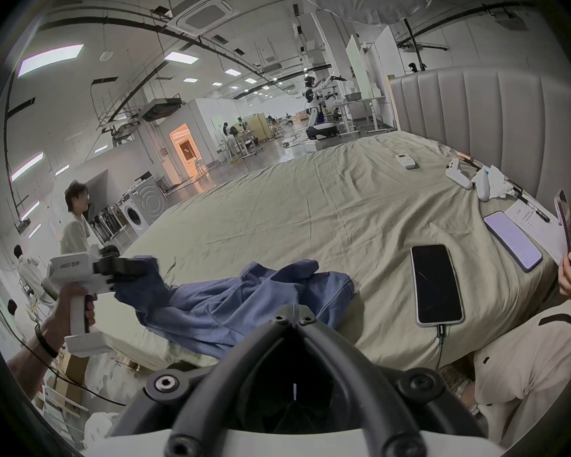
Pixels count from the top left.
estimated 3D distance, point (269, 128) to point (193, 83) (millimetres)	3785
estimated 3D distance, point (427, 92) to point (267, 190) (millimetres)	876
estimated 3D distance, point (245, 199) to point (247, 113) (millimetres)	7145
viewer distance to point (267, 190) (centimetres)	79.2
